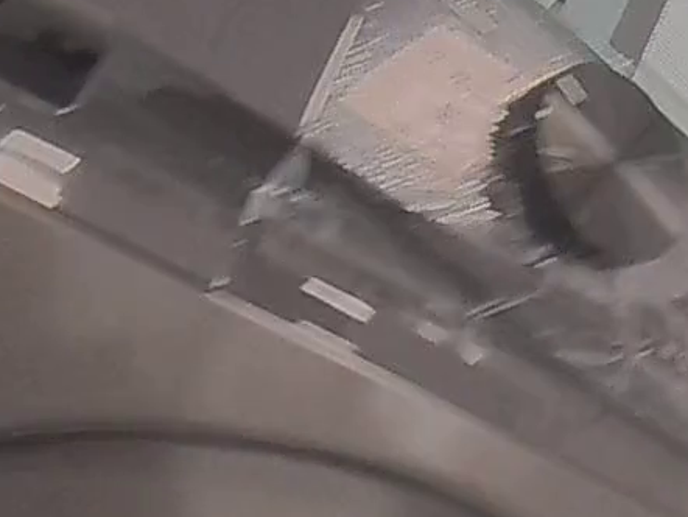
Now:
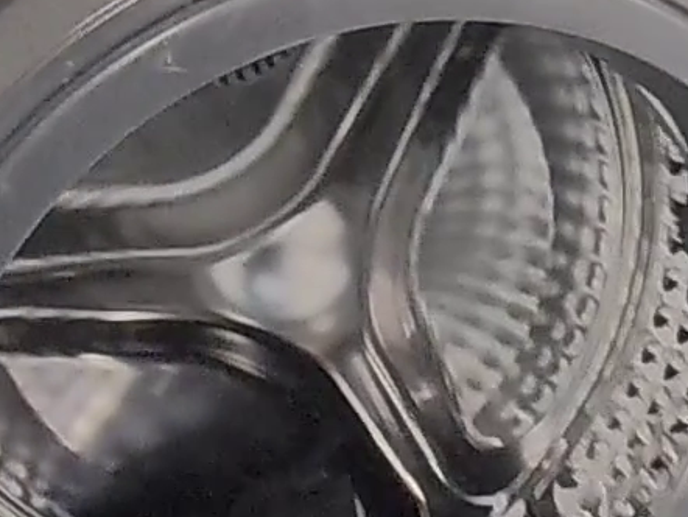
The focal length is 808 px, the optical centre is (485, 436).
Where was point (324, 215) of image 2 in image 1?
out of view
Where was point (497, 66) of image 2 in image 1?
hidden
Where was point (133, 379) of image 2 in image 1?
out of view
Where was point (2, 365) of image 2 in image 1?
out of view
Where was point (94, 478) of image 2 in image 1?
out of view
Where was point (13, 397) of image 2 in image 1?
out of view
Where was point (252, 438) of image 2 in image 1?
out of view
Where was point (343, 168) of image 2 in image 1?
out of view
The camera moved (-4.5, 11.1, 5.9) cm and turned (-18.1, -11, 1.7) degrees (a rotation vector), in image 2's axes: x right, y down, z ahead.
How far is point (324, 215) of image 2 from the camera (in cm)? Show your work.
In image 1: out of view, so can't triangulate
Depth by eye ≈ 45.0 cm
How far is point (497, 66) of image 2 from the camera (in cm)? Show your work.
In image 1: hidden, so can't triangulate
Depth by eye ≈ 47.6 cm
